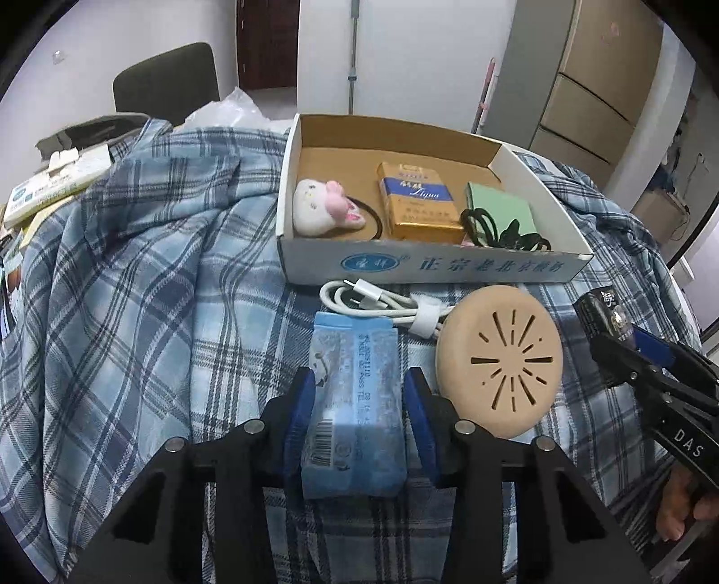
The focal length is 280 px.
the pale blue barcoded packet at (353, 404) ↔ the point at (286, 233) distance	0.088 m
distance from camera to the point at (143, 184)	0.148 m
the point at (286, 233) distance to camera	0.133 m
depth diff the cardboard tray at (427, 267) - the pale blue barcoded packet at (353, 404)	0.059 m
camera depth of the point at (166, 165)	0.158 m
the point at (447, 333) depth	0.125 m
measured distance the cardboard tray at (427, 267) to the point at (166, 165)	0.210 m
depth at the point at (544, 152)	0.777 m
